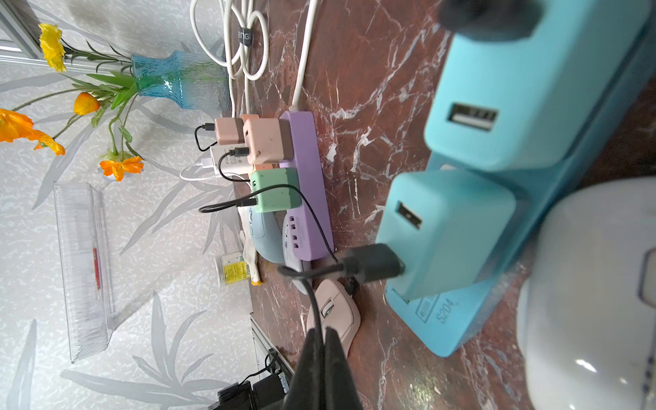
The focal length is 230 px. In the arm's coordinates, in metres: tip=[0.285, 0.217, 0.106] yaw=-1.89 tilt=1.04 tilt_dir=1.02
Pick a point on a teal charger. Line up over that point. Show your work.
Teal charger: pixel (447, 212)
Spot straight below the gripper: (459, 271)
Offset right in the image ≈ 0.028 m, after correcting for the viewing angle (in raw pixels, the point is left of the landing spot)
Offset up in the image ≈ 0.053 m
Image right, in the arm's axes = (cos(yaw), sin(yaw)) = (cos(-1.89), sin(-1.89)) = (-0.314, -0.949)
Image up, in the arm's axes = (-sin(yaw), cos(yaw)) = (0.949, -0.314)
Move = offset right × image right + offset up × image up = 0.028 × (-0.314, -0.949) + 0.053 × (0.949, -0.314) = (0.042, -0.043) m
Goal = tip + move = (0.285, 0.217) + (0.042, -0.043) = (0.327, 0.174) m
Distance to move = √(0.042² + (-0.043)²) = 0.060 m
Already lined up (within 0.02 m)? 0.060 ≥ 0.02, so no
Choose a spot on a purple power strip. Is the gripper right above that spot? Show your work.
Purple power strip: pixel (308, 248)
Spot straight below the gripper: (459, 271)
Offset right in the image ≈ -0.140 m
Offset up in the image ≈ -0.033 m, after correcting for the viewing angle (in raw pixels, the point is above the landing spot)
Image right, in the arm's axes = (cos(yaw), sin(yaw)) = (cos(-1.89), sin(-1.89)) = (-0.314, -0.949)
Image up, in the arm's axes = (-sin(yaw), cos(yaw)) = (0.949, -0.314)
Move = offset right × image right + offset up × image up = -0.140 × (-0.314, -0.949) + (-0.033) × (0.949, -0.314) = (0.013, 0.143) m
Goal = tip + move = (0.285, 0.217) + (0.013, 0.143) = (0.298, 0.360) m
Distance to move = √(0.013² + 0.143²) = 0.144 m
Lined up (within 0.02 m)? 0.144 ≥ 0.02, so no
